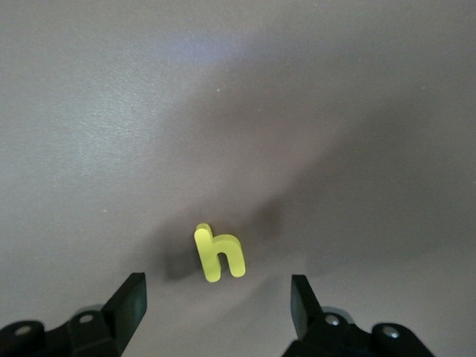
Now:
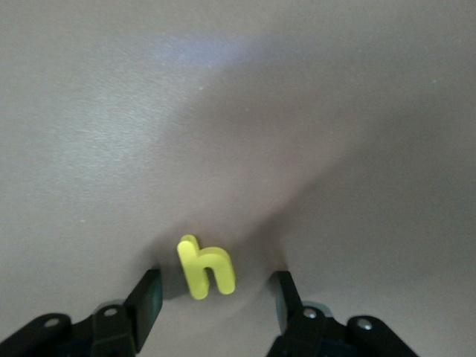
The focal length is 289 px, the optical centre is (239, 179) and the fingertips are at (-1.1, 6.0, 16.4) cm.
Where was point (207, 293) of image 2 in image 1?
[220, 276]
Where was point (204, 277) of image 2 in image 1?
[218, 262]
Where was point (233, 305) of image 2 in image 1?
[243, 285]
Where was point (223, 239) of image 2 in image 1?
[234, 226]
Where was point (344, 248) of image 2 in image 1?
[342, 234]
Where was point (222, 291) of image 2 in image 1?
[234, 275]
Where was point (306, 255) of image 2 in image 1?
[308, 241]
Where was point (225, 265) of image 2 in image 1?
[237, 251]
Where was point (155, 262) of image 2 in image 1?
[168, 245]
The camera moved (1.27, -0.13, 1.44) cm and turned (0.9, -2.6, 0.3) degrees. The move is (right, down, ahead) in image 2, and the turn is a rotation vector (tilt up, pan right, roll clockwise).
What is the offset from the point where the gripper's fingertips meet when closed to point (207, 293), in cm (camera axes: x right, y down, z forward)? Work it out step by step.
In image 1: (220, 276)
Lens distortion: small
With the camera's turn undone = (220, 276) rotated by (-0.9, 2.6, -0.3) degrees = (234, 281)
Shift in x = 234 - 207 = 27 px
Pixels from centre = 234 - 239 = -5 px
Depth = (focal length * move right - pixels from centre * move ahead) / shift = (289 * 1.27 - (-5) * 1.44) / 27 = (367.03 - (-7.2)) / 27 = 374.23 / 27 = 13.9 cm
Right of the camera = (x - centre x) * depth / focal length = (207 - 239) * 13.9 / 289 = -1.5 cm
Down from the camera = (y - centre y) * depth / focal length = (293 - 179) * 13.9 / 289 = 5.5 cm
From the fingertips = (right, down, depth) - fingertips = (-1.5, 5.5, 13.9) - (-1.1, 6.0, 16.4) = (-0.4, -0.5, -2.5) cm
Would closing now pinch that exact spot? yes
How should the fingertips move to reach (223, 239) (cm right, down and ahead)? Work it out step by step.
In image 1: (234, 226)
Lens distortion: small
With the camera's turn undone = (234, 226) rotated by (-0.9, 2.6, -0.3) degrees = (247, 231)
Shift in x = 247 - 223 = 24 px
Pixels from centre = 247 - 239 = 8 px
Depth = (focal length * move right - pixels from centre * move ahead) / shift = (289 * 1.27 - 8 * 1.44) / 24 = (367.03 - 11.52) / 24 = 355.51 / 24 = 14.8 cm
Right of the camera = (x - centre x) * depth / focal length = (223 - 239) * 14.8 / 289 = -0.8 cm
Down from the camera = (y - centre y) * depth / focal length = (239 - 179) * 14.8 / 289 = 3.1 cm
From the fingertips = (right, down, depth) - fingertips = (-0.8, 3.1, 14.8) - (-1.1, 6.0, 16.4) = (0.3, -2.9, -1.6) cm
Would closing now pinch that exact spot? no
